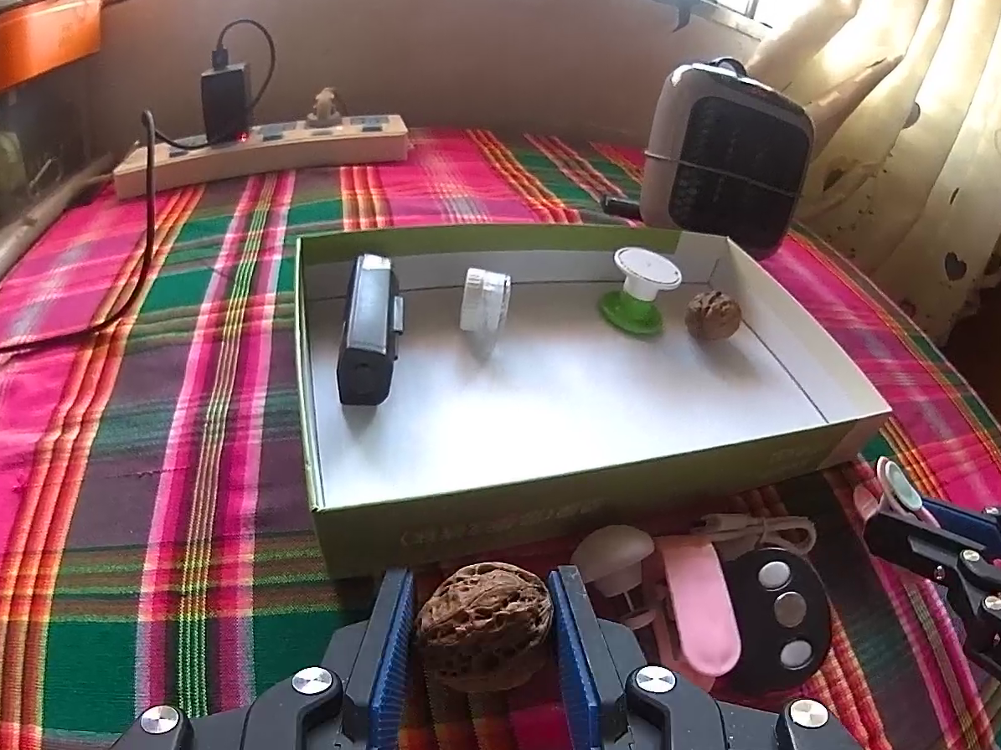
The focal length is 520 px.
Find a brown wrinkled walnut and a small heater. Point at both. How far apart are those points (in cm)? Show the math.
Brown wrinkled walnut: pixel (482, 631), depth ≈ 9.9 cm
Small heater: pixel (729, 143), depth ≈ 26.3 cm
Offset in the image plane ≈ 28.4 cm
Depth offset = 26.3 − 9.9 = 16.4 cm
Straight-line distance = √(offset in the image plane² + depth offset²) = √(28.4² + 16.4²) = 32.8 cm
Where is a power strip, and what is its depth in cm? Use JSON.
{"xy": [361, 140], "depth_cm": 35.3}
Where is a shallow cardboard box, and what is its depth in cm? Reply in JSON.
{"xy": [565, 427], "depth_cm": 19.4}
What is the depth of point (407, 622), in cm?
10.4
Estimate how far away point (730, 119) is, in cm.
25.1
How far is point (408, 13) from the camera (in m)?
0.400
